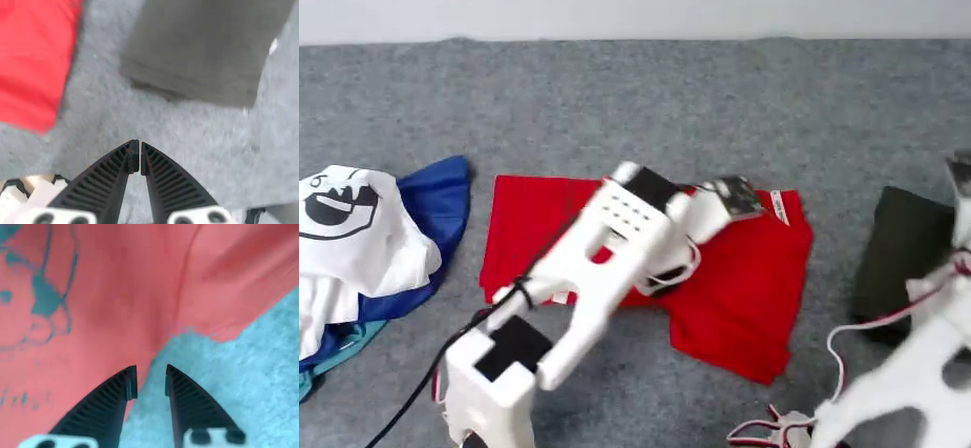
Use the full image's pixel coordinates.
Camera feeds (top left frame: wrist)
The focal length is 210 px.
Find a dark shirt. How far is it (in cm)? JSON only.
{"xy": [205, 46], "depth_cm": 23.0}
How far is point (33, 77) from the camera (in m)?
0.228
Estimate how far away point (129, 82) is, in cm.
24.7
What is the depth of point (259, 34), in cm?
22.3
